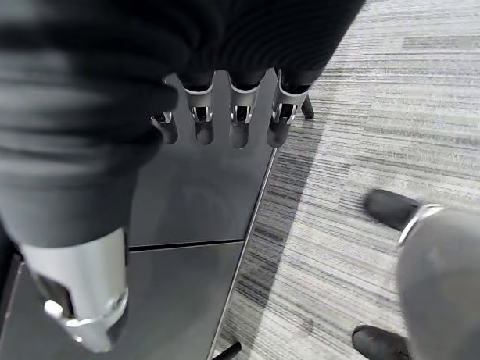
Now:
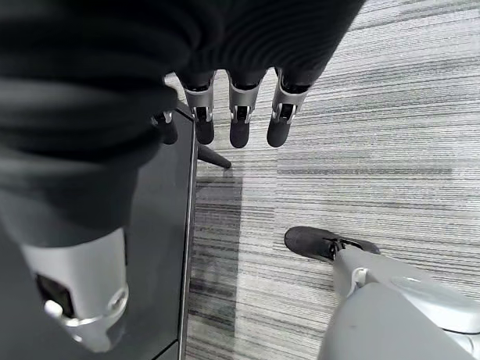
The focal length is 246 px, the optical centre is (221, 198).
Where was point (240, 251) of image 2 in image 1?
[301, 201]
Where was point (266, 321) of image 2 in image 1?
[312, 271]
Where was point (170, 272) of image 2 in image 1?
[251, 179]
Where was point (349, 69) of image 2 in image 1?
[474, 33]
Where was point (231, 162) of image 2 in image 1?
[315, 113]
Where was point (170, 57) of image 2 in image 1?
on the gripper
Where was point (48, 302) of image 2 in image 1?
on the gripper
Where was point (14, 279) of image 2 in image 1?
hidden
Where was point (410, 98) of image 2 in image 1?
out of view
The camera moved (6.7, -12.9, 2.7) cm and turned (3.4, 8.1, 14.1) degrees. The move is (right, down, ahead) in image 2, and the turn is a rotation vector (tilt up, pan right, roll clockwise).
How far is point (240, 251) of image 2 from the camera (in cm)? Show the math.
Same point in image 1: (301, 201)
Lens distortion: small
With the camera's turn undone = (301, 201) rotated by (-3.4, -8.1, -14.1) degrees = (264, 200)
Disparity in y = 200 − 251 = -51 px
Pixels from centre = 200 − 198 = 2 px
Depth = (focal length × move down − pixels from centre × move ahead) ÷ disparity = (246 × (-12.9) − 2 × 2.7) ÷ (-51) = (-3173.4 − 5.4) ÷ (-51) = -3178.8 ÷ (-51) = 62.3 cm
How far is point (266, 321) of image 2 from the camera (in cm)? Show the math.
Same point in image 1: (312, 271)
Lens distortion: small
With the camera's turn undone = (312, 271) rotated by (-3.4, -8.1, -14.1) degrees = (292, 264)
Disparity in y = 264 − 321 = -57 px
Pixels from centre = 264 − 198 = 66 px
Depth = (focal length × move down − pixels from centre × move ahead) ÷ disparity = (246 × (-12.9) − 66 × 2.7) ÷ (-57) = (-3173.4 − 178.2) ÷ (-57) = -3351.6 ÷ (-57) = 58.8 cm
